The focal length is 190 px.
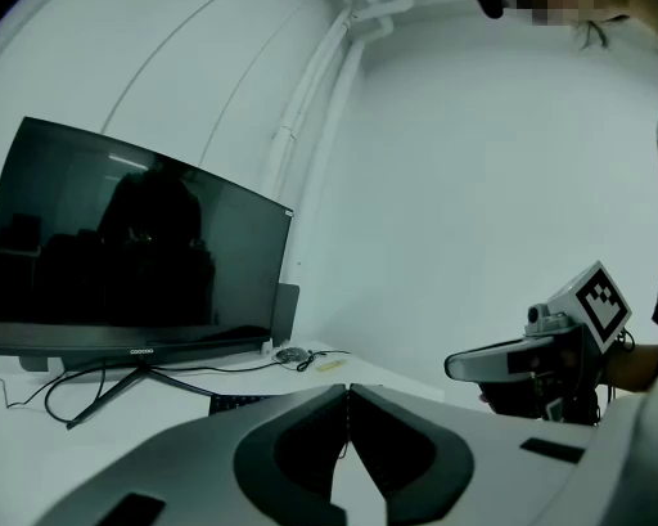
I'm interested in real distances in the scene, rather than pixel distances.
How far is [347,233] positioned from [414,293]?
42.2cm

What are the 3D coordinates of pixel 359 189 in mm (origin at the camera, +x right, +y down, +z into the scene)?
(146, -367, 940)

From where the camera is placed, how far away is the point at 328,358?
68.5 cm

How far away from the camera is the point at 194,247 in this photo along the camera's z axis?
357 millimetres

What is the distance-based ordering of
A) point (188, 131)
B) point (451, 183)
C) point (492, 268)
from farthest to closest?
1. point (451, 183)
2. point (492, 268)
3. point (188, 131)

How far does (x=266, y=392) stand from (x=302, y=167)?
0.856 m

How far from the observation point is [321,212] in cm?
93.0

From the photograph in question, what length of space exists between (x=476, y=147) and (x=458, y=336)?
0.788 m

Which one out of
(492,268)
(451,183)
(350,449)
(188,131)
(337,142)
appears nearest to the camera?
(350,449)

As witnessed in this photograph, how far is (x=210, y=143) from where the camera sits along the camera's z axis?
534 millimetres

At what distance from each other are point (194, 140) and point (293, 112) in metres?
0.377

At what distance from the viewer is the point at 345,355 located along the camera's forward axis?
74.1 centimetres

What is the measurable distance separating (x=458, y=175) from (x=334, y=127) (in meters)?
0.610

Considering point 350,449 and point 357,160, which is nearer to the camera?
point 350,449

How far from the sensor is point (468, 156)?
2.177 feet

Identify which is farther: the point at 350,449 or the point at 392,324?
the point at 392,324

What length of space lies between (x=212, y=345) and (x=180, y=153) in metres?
0.547

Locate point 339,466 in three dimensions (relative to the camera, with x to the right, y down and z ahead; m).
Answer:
(0.012, 0.346, 0.228)

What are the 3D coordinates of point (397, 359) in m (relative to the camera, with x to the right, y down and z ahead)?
(0.270, 0.379, 0.677)

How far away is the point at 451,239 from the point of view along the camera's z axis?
0.658m

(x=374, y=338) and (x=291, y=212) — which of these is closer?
(x=291, y=212)

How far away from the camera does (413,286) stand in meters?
0.709

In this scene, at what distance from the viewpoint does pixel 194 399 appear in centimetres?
31.2
